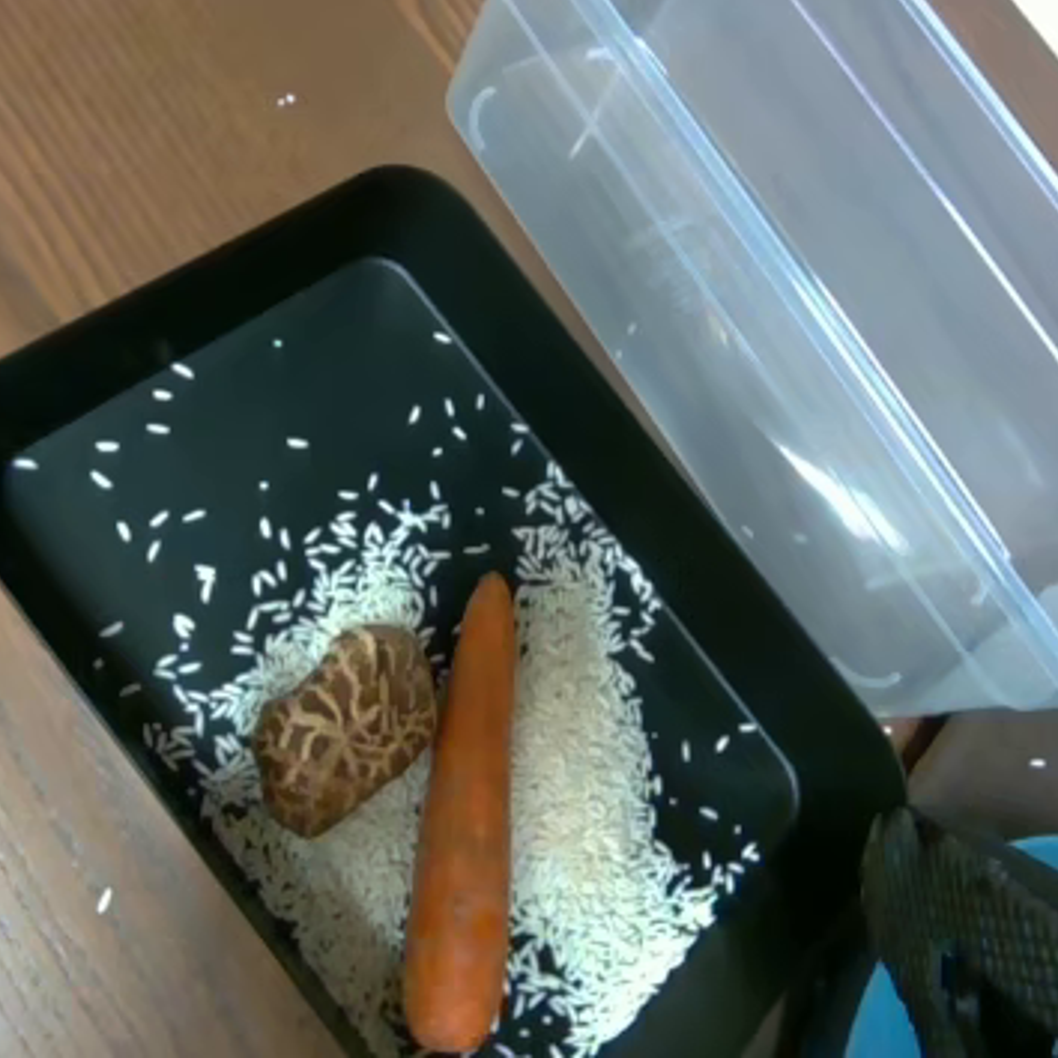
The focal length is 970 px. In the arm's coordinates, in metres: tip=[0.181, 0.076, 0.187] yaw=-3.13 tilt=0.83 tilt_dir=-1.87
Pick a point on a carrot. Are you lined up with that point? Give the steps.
Carrot: at (461, 865)
Spot straight below the gripper: (187, 849)
Error right in the image ≈ 0.073 m
Error up in the image ≈ -0.003 m
Image right, in the arm's axes = (cos(yaw), sin(yaw)) = (cos(-3.13), sin(-3.13)) = (-1.000, -0.012)
Image up, in the arm's axes = (-sin(yaw), cos(yaw)) = (0.012, -1.000)
Move = error right · image right + error up · image up = 0.073 · (-1.000, -0.012) + (-0.003) · (0.012, -1.000) = (-0.073, 0.002) m
New position = tip + move = (0.181, 0.076) + (-0.073, 0.002) = (0.108, 0.078) m
Distance to move = √((-0.073)² + 0.002²) = 0.073 m
Lined up (within 0.02 m)? 0.073 ≥ 0.02, so no
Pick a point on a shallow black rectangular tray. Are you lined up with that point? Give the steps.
Shallow black rectangular tray: at (297, 315)
Spot straight below the gripper: (187, 849)
Error right in the image ≈ 0.024 m
Error up in the image ≈ 0.174 m
Image right, in the arm's axes = (cos(yaw), sin(yaw)) = (cos(-3.13), sin(-3.13)) = (-1.000, -0.012)
Image up, in the arm's axes = (-sin(yaw), cos(yaw)) = (0.012, -1.000)
Move = error right · image right + error up · image up = 0.024 · (-1.000, -0.012) + 0.174 · (0.012, -1.000) = (-0.022, -0.174) m
New position = tip + move = (0.181, 0.076) + (-0.022, -0.174) = (0.159, -0.098) m
Distance to move = √((-0.022)² + (-0.174)²) = 0.175 m
Lined up (within 0.02 m)? 0.175 ≥ 0.02, so no
